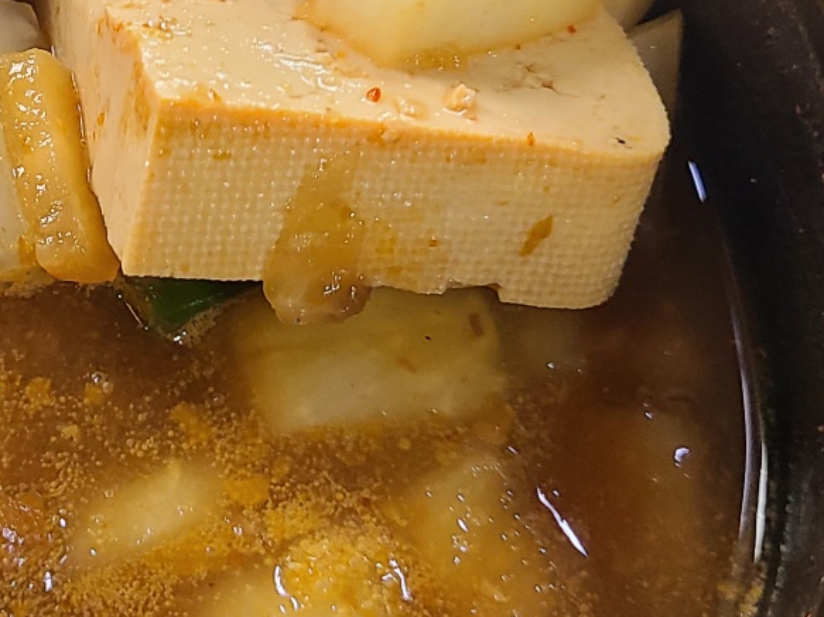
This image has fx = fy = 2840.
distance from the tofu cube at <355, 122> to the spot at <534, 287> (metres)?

Around 0.023 m.

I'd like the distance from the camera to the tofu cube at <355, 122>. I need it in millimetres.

207 mm or so.

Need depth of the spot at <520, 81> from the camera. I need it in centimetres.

Its depth is about 21.5 cm.

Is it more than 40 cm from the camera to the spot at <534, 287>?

No

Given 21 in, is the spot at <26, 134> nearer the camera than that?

Yes

